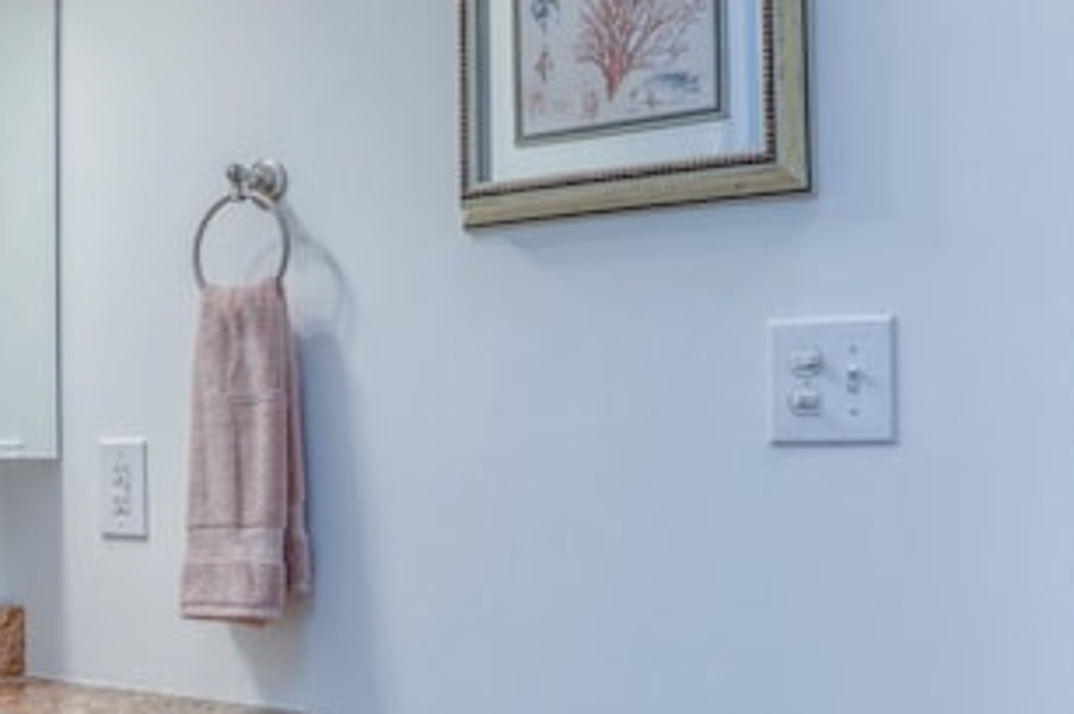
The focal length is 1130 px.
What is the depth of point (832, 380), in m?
1.09
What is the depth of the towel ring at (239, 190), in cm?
139.3
